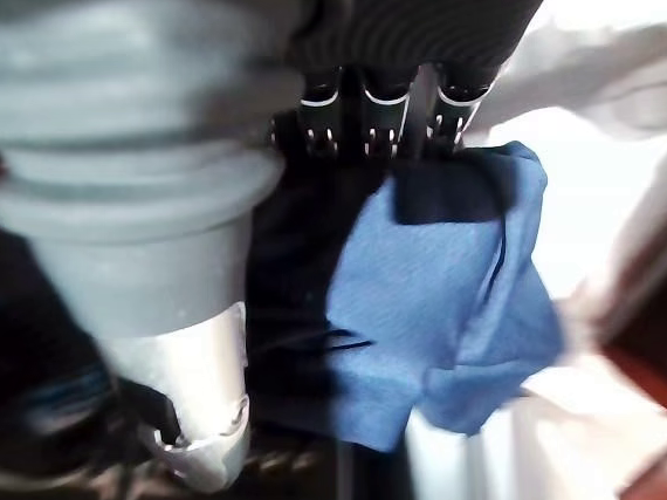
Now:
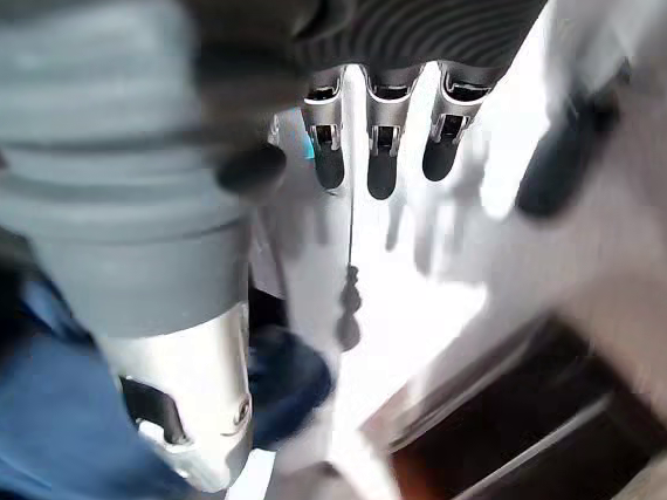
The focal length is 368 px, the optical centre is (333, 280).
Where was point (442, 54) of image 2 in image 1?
on the gripper
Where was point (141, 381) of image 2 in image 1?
on the gripper
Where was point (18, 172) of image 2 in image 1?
on the gripper
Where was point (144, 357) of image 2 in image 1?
on the gripper
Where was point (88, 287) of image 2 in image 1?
on the gripper
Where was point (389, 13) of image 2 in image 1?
on the gripper
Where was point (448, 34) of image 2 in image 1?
on the gripper
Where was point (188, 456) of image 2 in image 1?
on the gripper
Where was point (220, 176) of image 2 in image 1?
on the gripper
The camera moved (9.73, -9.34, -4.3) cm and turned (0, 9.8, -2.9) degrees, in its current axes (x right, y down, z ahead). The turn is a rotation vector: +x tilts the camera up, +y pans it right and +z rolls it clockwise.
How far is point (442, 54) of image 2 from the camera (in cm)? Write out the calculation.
In image 1: it moves with the camera, so can't triangulate
Estimated depth ~ 7.1 cm
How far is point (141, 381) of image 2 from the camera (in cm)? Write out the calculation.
In image 1: it moves with the camera, so can't triangulate
Estimated depth ~ 7.4 cm
